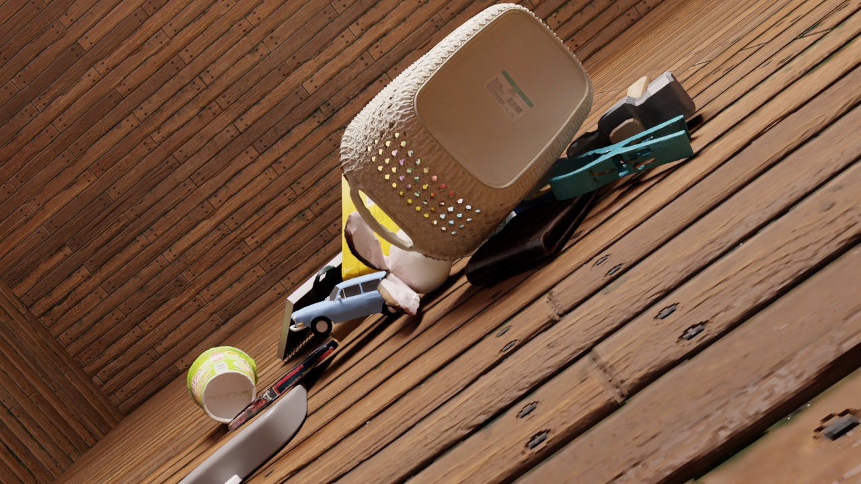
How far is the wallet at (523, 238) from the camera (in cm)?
57.0
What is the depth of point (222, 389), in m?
0.811
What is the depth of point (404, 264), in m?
0.642
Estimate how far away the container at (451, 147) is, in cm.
60.5
